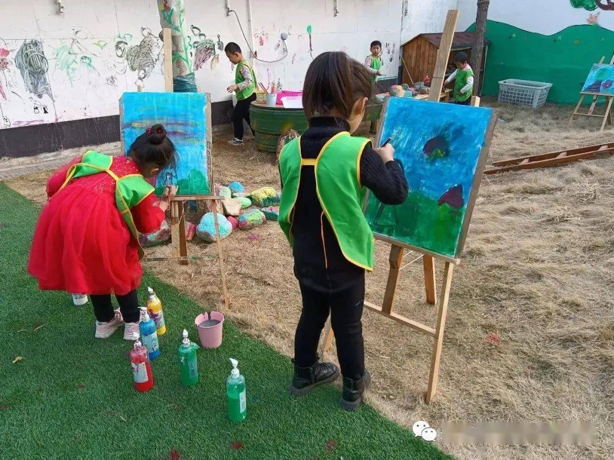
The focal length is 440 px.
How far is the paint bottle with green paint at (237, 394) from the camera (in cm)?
216.0
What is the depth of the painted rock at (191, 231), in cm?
441.4
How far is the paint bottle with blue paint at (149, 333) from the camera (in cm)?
259.6
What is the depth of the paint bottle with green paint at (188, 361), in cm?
240.4
